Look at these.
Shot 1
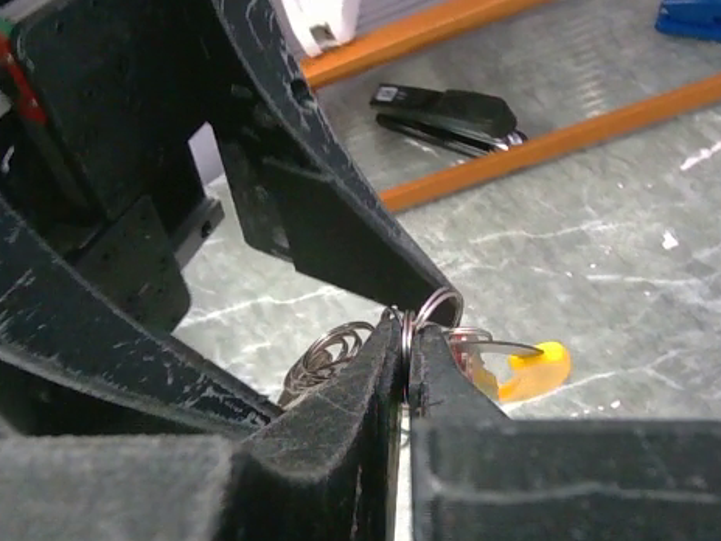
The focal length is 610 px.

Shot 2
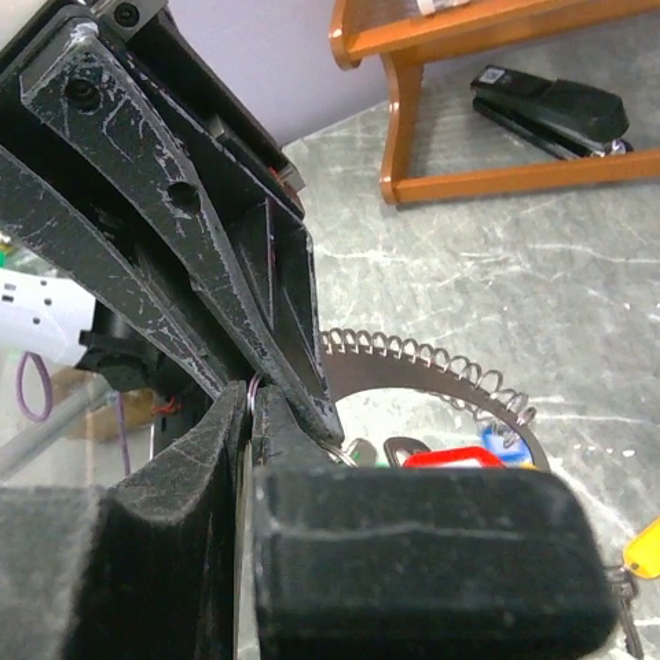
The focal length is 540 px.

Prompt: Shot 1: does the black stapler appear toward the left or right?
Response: Right

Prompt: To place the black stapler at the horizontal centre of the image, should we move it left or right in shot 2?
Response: Left

